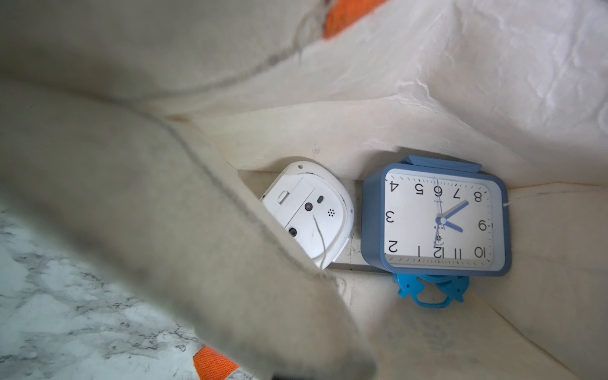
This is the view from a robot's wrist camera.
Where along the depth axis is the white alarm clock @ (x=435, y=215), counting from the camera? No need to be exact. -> 0.21 m
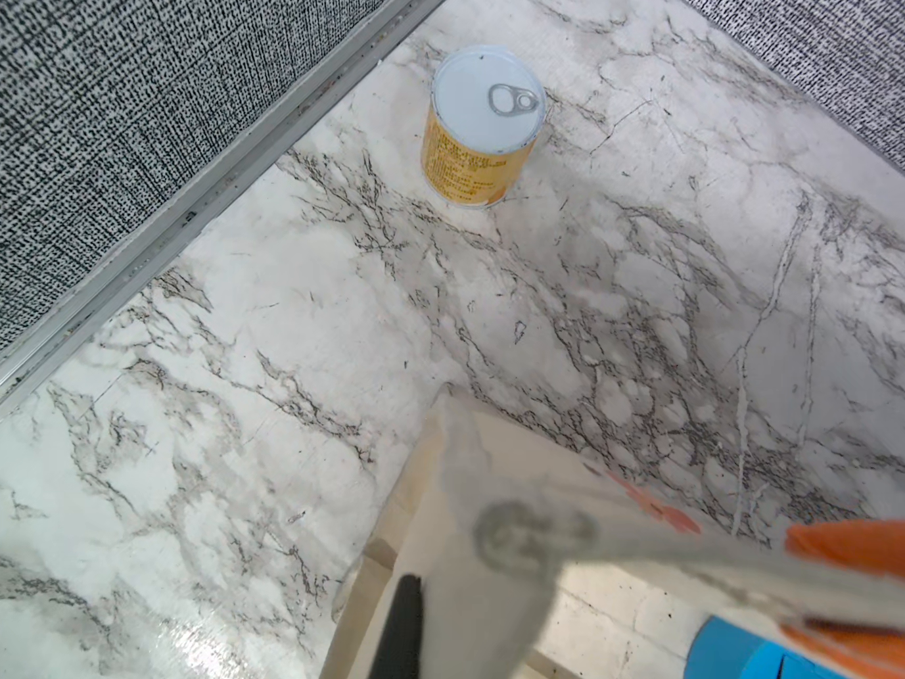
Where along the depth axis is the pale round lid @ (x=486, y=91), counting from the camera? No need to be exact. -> 0.28 m
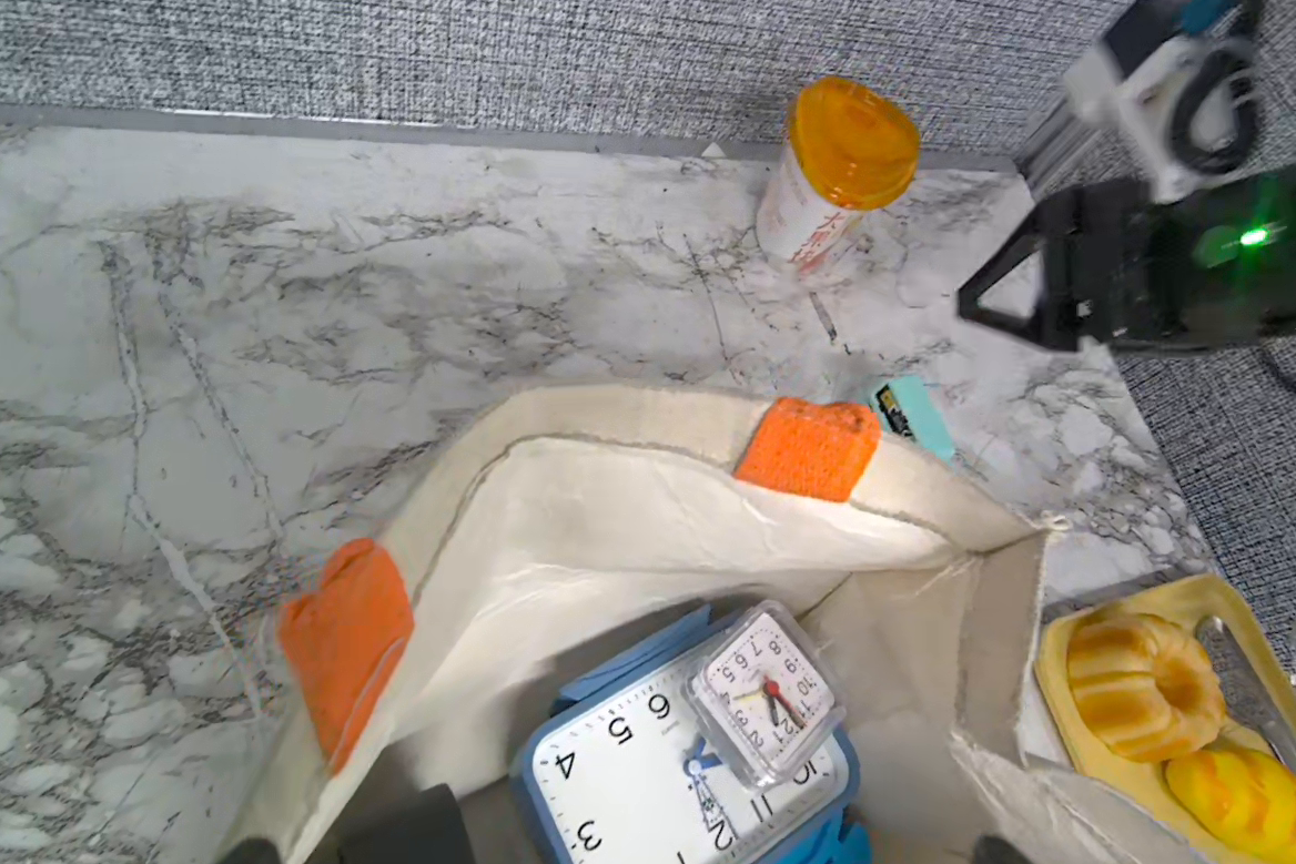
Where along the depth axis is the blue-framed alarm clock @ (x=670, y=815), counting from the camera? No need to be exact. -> 0.33 m
